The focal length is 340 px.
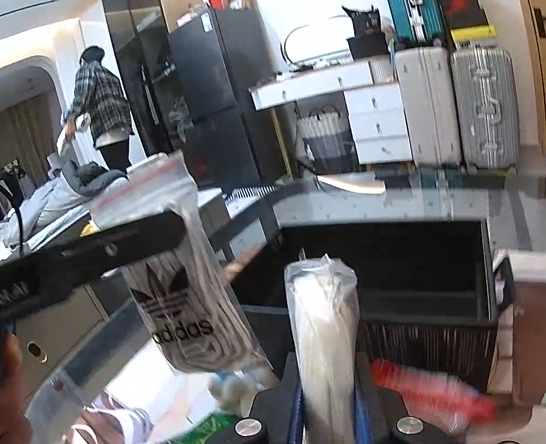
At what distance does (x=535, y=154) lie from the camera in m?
1.720

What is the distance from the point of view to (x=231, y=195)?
8.535ft

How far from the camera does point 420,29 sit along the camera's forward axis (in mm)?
1502

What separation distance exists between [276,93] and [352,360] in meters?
2.229

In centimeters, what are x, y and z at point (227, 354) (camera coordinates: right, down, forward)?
(-2.6, 6.9, 16.8)

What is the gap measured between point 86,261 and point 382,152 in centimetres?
202.8

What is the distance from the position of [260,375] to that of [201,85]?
8.298 feet

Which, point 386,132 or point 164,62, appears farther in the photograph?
point 164,62

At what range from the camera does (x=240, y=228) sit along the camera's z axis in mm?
602

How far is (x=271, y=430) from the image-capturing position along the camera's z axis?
0.076m

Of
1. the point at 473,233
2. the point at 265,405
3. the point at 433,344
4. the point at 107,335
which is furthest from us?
the point at 107,335

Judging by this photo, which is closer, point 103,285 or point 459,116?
point 103,285

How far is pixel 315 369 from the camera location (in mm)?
94

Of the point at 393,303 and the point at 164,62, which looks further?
the point at 164,62

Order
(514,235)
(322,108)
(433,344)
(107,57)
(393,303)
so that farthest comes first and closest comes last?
(107,57)
(322,108)
(514,235)
(393,303)
(433,344)

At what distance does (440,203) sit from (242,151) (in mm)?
2097

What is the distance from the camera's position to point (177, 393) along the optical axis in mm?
247

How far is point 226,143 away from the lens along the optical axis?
8.174 ft

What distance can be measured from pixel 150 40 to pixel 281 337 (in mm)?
3049

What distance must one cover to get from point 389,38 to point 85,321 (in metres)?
1.997

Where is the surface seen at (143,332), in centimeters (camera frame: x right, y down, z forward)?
(-15.6, 12.2, 35.8)

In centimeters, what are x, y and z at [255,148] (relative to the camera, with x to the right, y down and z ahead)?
(-13.4, -53.7, 239.0)

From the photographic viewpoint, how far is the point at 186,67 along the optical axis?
92.74 inches
